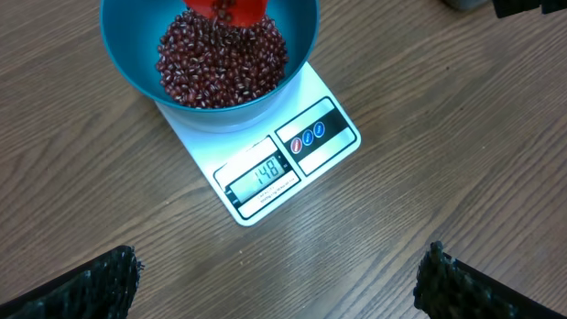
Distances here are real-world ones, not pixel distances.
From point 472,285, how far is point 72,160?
0.351 m

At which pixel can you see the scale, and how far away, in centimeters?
(328, 149), 30.3 centimeters

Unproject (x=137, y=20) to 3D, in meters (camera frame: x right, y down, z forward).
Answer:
(-0.128, -0.122, 0.259)

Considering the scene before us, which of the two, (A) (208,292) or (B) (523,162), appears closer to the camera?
(A) (208,292)

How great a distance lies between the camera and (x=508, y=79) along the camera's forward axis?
34.9 cm

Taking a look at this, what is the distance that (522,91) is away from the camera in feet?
1.138

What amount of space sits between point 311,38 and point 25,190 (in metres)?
0.314

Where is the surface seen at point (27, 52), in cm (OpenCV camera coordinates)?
(-28.0, -11.7, 32.2)

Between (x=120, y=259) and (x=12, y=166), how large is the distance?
31.1cm

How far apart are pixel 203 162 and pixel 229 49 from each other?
109 millimetres

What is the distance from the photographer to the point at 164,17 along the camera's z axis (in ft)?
0.927

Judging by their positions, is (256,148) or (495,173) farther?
(495,173)

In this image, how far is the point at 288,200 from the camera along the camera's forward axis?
307mm

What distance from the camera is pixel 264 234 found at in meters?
0.300

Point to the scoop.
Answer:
(218, 2)

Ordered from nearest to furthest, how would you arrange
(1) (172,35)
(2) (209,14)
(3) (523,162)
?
(2) (209,14), (1) (172,35), (3) (523,162)

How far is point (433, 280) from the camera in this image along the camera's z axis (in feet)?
0.297

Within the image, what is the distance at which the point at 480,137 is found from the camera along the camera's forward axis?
33.3cm

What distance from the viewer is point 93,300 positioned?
0.249ft
